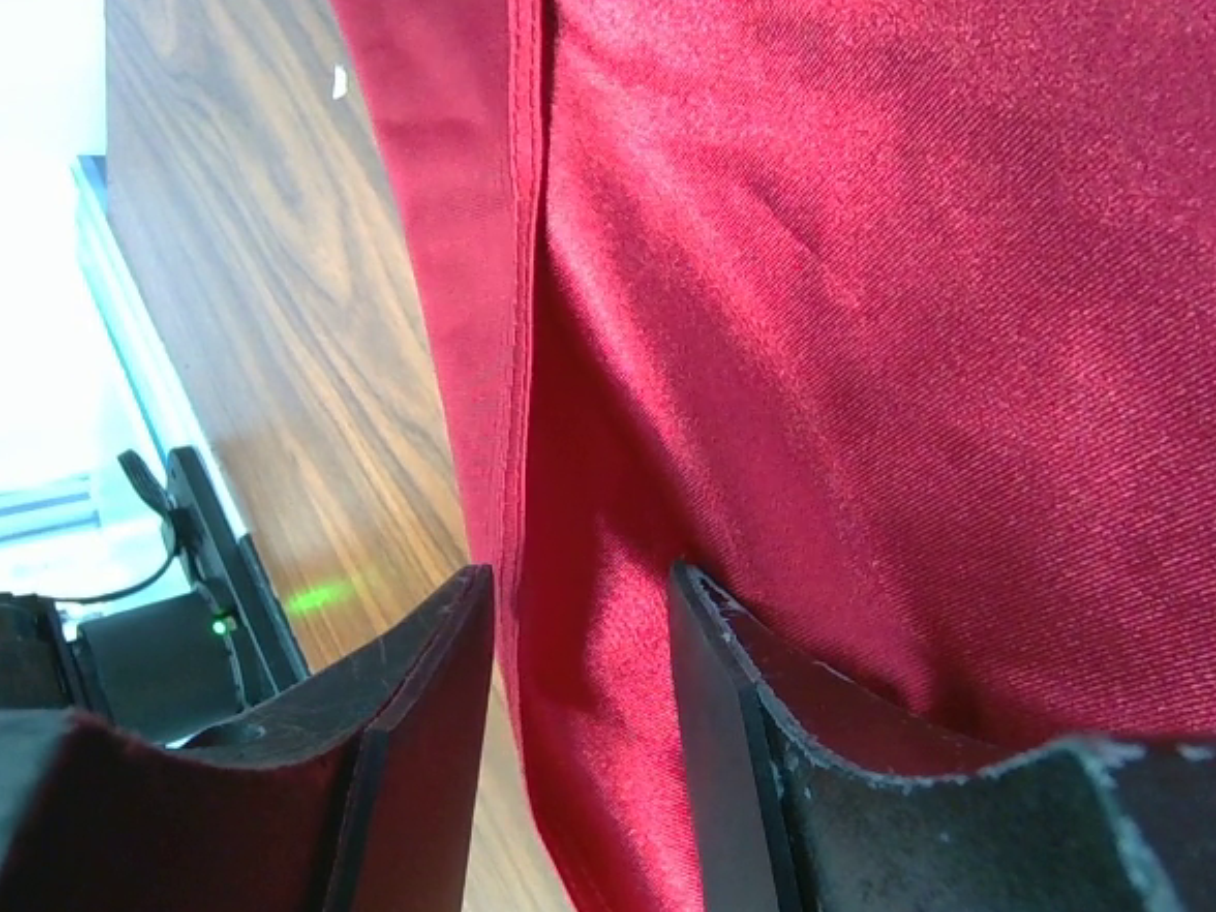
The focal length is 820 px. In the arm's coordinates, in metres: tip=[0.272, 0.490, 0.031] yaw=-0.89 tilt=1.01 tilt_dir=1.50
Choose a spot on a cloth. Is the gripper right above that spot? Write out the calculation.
Cloth: at (826, 278)
Where the gripper would land: (618, 568)
Gap right in the picture: about 0.040 m
Gap up in the picture: about 0.054 m
Picture right, in the arm's axes = (cos(yaw), sin(yaw)) = (cos(-0.89), sin(-0.89)) = (0.629, -0.777)
Picture up, in the arm's axes = (-sin(yaw), cos(yaw)) = (0.777, 0.629)
Move = gap right * picture right + gap up * picture up = 0.040 * (0.629, -0.777) + 0.054 * (0.777, 0.629) = (0.067, 0.003) m
Target = tip + move = (0.272, 0.490) + (0.067, 0.003) = (0.339, 0.493) m
Length of the move = sqrt(0.067^2 + 0.003^2) = 0.067 m
Lined up (within 0.02 m)? 0.067 >= 0.02, so no
